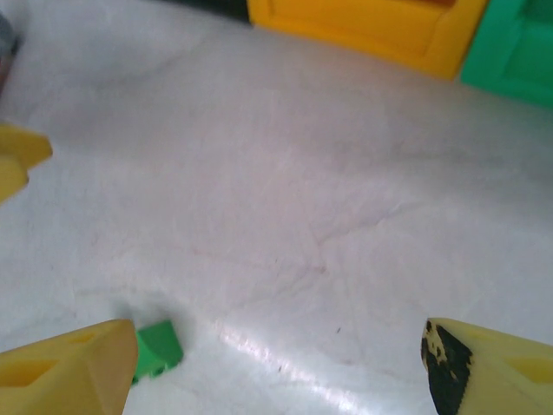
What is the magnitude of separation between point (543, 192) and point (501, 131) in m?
0.04

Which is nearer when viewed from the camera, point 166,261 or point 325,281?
point 325,281

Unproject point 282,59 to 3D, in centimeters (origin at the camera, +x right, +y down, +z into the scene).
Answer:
(0.4, -9.9, 22.8)

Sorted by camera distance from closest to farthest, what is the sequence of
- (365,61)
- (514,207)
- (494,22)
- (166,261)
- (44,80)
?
(494,22)
(514,207)
(365,61)
(166,261)
(44,80)

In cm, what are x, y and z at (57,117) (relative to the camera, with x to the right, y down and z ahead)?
(-21.6, -8.9, 33.1)

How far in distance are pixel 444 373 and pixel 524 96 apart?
123 millimetres

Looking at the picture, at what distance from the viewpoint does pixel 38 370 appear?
2.75 inches

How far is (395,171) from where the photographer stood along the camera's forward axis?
19.3 centimetres

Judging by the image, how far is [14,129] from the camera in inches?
9.37

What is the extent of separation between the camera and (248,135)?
23.6 cm

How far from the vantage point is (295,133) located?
221 mm

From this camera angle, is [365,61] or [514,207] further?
[365,61]

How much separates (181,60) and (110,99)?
82 millimetres

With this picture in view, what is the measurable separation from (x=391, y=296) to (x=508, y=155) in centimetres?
9.3

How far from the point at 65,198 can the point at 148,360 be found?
0.18m

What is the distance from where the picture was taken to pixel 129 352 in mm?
90

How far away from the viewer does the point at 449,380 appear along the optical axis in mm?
80

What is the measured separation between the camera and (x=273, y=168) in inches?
8.91

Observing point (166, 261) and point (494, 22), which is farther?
point (166, 261)

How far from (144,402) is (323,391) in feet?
0.49

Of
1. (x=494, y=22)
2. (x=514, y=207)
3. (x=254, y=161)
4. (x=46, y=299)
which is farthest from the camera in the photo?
(x=46, y=299)

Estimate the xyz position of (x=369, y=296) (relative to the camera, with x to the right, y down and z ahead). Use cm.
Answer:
(5.3, 5.1, 19.5)

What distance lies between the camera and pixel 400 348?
18.6 centimetres
